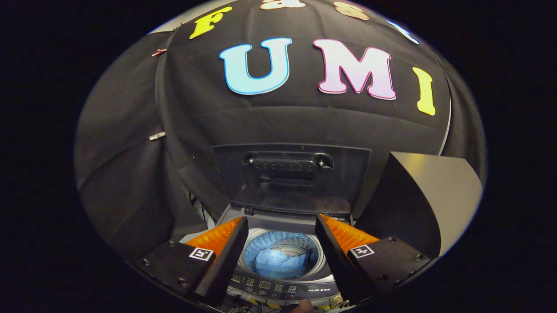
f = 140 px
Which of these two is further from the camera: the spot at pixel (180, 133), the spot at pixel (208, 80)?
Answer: The spot at pixel (180, 133).
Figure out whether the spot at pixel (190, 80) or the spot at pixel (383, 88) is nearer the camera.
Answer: The spot at pixel (383, 88).
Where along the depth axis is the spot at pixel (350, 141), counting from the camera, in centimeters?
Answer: Approximately 52.5 centimeters.
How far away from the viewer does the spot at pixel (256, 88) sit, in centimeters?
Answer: Approximately 47.3 centimeters.
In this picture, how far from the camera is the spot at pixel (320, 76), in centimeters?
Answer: Approximately 42.1 centimeters.
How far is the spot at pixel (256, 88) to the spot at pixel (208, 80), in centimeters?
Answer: Approximately 24.2 centimeters.
